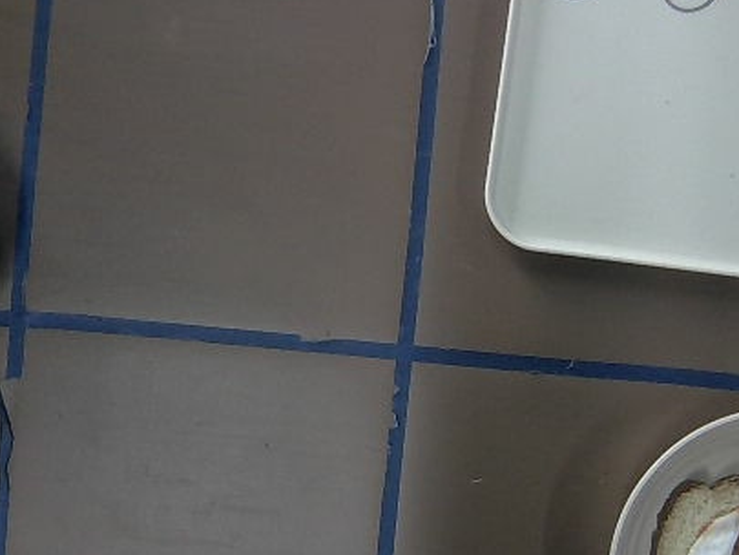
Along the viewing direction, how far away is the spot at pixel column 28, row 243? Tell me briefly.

Roughly 52.5 cm.

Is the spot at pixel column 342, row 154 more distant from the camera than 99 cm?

no

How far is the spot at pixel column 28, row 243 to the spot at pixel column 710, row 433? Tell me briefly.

That's roughly 42.4 cm.

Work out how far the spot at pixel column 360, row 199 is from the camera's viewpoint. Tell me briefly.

Around 51.9 cm.

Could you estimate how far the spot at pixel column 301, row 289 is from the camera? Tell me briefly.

About 51.8 cm.

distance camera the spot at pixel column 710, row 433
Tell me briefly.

It's roughly 48.2 cm from the lens.

